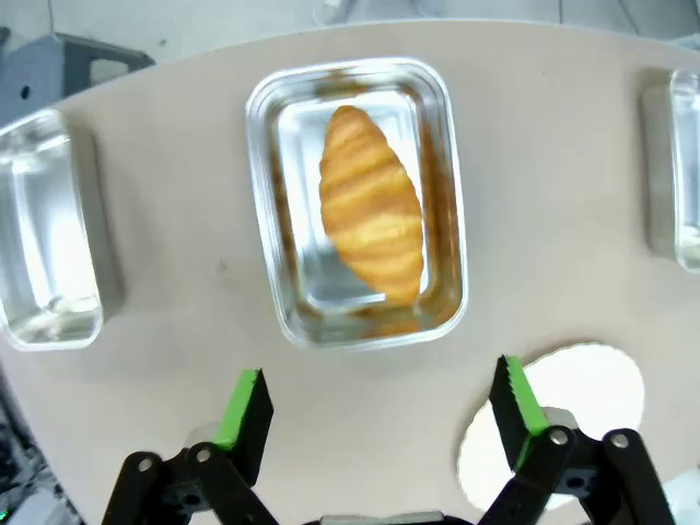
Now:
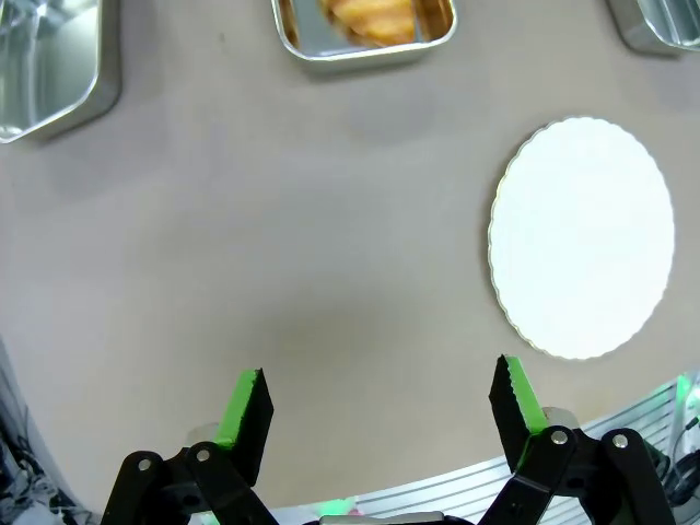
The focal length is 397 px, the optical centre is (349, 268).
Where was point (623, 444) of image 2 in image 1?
on the gripper
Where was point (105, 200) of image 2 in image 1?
[125, 389]
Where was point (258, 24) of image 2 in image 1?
[258, 248]
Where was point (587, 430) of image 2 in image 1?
[542, 516]
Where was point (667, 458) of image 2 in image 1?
out of view
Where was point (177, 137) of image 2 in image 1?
[185, 353]
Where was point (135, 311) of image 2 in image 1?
hidden
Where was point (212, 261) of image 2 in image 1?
hidden
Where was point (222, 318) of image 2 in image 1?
hidden
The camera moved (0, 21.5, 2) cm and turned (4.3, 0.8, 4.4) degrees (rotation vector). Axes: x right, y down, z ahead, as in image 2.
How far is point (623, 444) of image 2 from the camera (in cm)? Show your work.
Same point in image 1: it moves with the camera, so can't triangulate
Estimated depth ≈ 8.2 cm
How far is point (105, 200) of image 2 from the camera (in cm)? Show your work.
Same point in image 1: (125, 389)
Lens distortion: too large to triangulate
Estimated depth ≈ 29.5 cm
